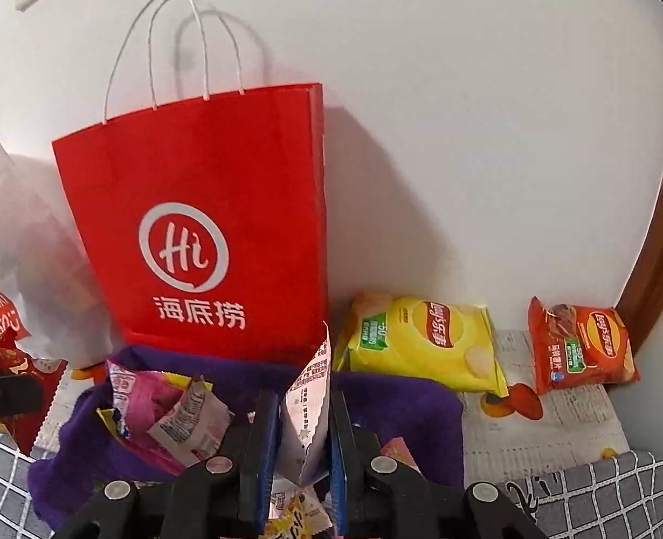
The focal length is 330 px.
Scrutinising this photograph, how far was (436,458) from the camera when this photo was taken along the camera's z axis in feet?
0.741

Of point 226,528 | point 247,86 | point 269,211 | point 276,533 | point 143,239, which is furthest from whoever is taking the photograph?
point 247,86

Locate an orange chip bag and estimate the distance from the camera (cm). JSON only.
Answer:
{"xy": [581, 346], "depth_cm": 31.7}

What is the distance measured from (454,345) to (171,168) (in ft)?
1.001

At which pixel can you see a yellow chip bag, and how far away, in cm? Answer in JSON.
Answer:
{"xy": [425, 341], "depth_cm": 32.3}

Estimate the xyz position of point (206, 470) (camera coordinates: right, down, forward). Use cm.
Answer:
(-3.0, 4.9, 6.7)

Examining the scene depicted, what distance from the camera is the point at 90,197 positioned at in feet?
0.736

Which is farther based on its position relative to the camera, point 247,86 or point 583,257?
point 583,257

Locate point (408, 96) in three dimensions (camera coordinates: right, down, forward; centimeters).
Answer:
(7.4, -16.2, 27.6)

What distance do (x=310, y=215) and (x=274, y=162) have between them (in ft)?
0.140

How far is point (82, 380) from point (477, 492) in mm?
419

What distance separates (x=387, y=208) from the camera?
0.339 meters

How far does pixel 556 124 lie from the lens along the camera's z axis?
0.882 feet

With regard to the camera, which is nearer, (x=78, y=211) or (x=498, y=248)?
(x=78, y=211)

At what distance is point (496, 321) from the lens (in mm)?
405

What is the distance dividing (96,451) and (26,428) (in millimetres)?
171

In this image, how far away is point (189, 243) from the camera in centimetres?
24.5

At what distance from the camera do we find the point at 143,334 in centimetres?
31.1

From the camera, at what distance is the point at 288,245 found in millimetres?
237

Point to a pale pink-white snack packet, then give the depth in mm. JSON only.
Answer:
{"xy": [309, 408], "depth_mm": 101}

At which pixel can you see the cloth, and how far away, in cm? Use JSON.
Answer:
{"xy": [408, 403], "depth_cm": 27.6}
